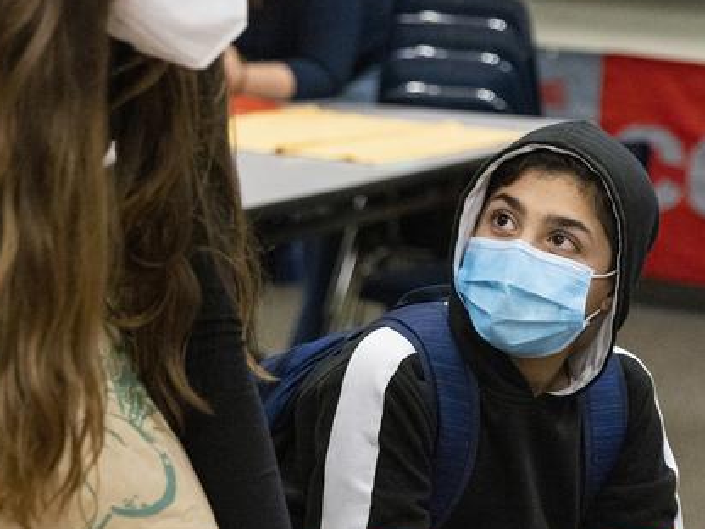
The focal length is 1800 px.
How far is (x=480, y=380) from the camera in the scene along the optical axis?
2.04m

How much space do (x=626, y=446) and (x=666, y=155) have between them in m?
4.01

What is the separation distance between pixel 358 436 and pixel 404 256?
2625 mm

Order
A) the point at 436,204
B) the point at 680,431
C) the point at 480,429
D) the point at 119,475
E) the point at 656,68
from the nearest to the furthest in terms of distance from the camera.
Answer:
the point at 119,475
the point at 480,429
the point at 436,204
the point at 680,431
the point at 656,68

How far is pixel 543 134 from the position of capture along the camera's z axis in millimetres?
2103

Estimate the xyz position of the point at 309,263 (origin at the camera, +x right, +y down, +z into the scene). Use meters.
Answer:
(-0.11, 0.00, 4.67)

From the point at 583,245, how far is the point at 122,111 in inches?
35.2

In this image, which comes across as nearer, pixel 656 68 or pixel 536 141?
pixel 536 141

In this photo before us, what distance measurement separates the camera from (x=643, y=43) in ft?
19.5

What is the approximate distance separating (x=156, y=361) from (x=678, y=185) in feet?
15.6

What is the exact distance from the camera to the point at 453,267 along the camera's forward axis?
213cm

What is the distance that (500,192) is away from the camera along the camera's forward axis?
2.14 metres

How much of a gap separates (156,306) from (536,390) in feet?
2.63

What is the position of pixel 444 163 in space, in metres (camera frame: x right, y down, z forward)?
(0.19, -0.21, 3.69)

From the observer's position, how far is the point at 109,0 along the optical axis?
3.77 feet

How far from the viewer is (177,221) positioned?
4.42 ft

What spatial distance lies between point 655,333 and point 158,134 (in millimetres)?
4501

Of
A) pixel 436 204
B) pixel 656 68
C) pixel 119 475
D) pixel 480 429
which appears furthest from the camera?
pixel 656 68

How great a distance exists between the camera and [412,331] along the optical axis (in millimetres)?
2042

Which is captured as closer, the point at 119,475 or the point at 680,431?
the point at 119,475

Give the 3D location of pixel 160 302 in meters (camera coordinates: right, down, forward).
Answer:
(-0.15, 0.03, 1.37)

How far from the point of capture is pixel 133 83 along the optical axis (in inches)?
52.0

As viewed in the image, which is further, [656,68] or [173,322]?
[656,68]
